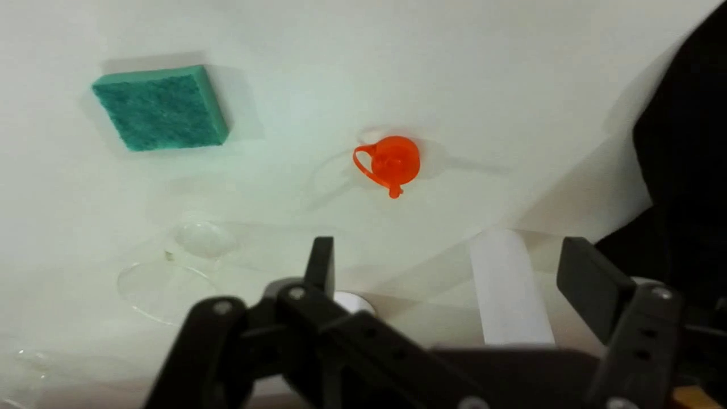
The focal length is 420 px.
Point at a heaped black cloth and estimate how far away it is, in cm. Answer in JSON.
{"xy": [667, 249], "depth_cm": 34.2}
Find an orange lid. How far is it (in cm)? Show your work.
Location: (395, 151)
Edge pixels: (371, 178), (407, 138)
Size in the image = √((407 - 371)² + (178 - 138)²) = 54 px
Physical size ≈ 4.8 cm
Distance from the camera = focal length × physical size / size in the image = 420 × 4.8 / 54 = 37.3 cm
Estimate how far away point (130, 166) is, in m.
0.379
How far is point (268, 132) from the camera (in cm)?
35.0
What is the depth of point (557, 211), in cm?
38.9
